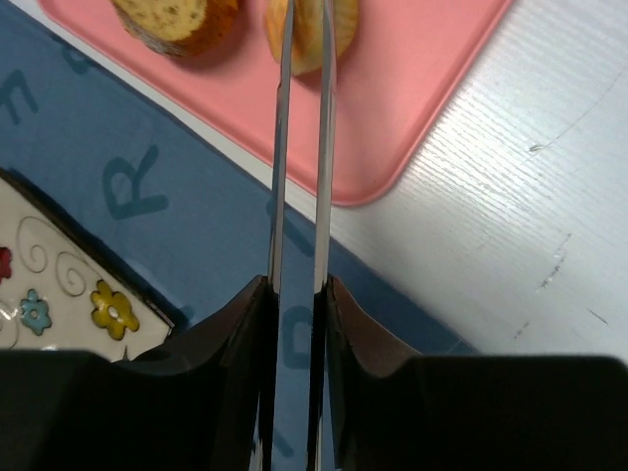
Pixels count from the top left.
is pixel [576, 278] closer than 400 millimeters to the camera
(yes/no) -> yes
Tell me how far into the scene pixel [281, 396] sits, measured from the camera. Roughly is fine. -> 265 millimeters
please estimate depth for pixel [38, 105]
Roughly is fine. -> 307 millimeters
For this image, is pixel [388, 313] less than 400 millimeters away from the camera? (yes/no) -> yes
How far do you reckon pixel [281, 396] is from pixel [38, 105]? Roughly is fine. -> 294 millimeters
